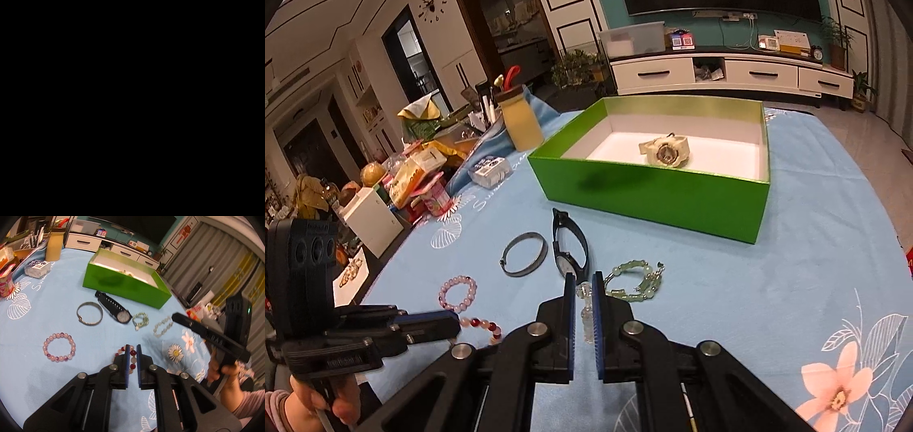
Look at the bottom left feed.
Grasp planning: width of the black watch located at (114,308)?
31 millimetres

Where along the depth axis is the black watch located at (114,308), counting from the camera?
222 millimetres

